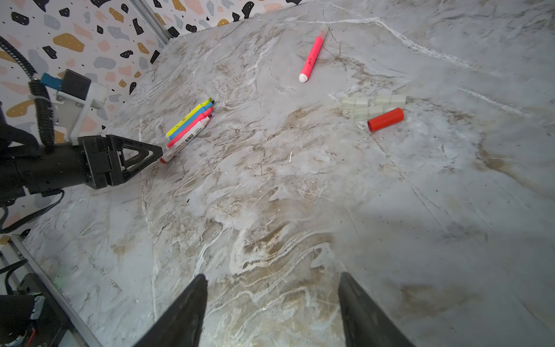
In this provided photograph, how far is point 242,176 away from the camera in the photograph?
30.6 centimetres

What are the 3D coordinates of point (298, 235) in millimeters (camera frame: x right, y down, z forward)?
(25, 69, 236)

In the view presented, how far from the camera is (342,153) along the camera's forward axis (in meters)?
0.26

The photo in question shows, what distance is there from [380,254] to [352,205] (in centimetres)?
5.3

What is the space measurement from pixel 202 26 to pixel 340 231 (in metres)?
0.77

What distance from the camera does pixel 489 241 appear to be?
0.577 ft

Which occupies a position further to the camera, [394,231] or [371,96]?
[371,96]

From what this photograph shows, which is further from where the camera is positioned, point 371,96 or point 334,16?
point 334,16

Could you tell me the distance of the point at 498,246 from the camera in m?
0.17

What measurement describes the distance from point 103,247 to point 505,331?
52.2 centimetres

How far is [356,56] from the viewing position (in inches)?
12.98

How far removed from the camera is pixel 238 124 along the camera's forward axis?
1.191 ft

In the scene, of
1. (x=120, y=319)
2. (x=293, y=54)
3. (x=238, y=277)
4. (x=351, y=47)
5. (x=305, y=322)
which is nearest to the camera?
(x=305, y=322)

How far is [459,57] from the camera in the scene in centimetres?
26.3

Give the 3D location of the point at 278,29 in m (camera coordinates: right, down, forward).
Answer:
(0.002, -0.320, 0.461)

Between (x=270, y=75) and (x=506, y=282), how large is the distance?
15.96 inches

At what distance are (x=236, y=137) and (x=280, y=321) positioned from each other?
261 millimetres

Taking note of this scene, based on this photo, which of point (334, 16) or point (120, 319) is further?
point (334, 16)

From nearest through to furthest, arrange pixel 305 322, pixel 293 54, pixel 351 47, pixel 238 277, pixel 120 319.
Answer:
pixel 305 322, pixel 238 277, pixel 120 319, pixel 351 47, pixel 293 54

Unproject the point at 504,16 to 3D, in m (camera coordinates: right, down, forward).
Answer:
(0.301, -0.194, 0.266)

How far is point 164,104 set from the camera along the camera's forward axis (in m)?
0.50

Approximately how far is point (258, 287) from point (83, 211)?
454 mm

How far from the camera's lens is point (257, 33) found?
1.602 feet
